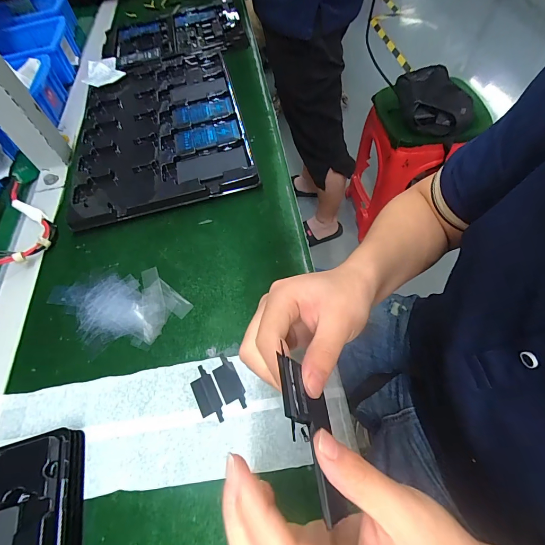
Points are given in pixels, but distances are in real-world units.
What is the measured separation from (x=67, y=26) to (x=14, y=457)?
0.743 m

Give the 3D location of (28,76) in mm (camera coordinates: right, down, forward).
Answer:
(-380, -306, 500)

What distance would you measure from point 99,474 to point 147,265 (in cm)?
19.2

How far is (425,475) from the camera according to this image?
39.4 cm

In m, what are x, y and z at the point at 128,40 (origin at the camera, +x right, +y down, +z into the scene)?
(-0.280, -0.450, 0.623)

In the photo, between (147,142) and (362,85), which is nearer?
(147,142)

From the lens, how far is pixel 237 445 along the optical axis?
249 millimetres

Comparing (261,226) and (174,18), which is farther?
(174,18)

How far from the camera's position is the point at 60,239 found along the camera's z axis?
380mm

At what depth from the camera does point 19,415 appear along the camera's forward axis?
28.0 centimetres

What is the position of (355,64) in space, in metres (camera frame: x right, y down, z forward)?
(0.340, -0.846, 1.310)

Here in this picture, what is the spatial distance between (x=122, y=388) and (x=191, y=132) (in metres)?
0.329

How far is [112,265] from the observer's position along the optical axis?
353mm

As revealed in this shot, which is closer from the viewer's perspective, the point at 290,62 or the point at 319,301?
the point at 319,301

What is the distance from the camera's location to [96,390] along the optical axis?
28.4 cm

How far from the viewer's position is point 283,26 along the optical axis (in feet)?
2.038

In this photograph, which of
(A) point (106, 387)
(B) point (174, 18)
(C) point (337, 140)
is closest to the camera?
(A) point (106, 387)

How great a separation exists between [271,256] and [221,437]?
0.174m

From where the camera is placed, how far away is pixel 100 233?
37.6cm

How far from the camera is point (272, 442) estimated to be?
9.69 inches

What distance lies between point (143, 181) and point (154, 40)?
399mm

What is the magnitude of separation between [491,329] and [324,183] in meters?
0.767

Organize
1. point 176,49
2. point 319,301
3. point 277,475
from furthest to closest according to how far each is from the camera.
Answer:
point 176,49
point 277,475
point 319,301
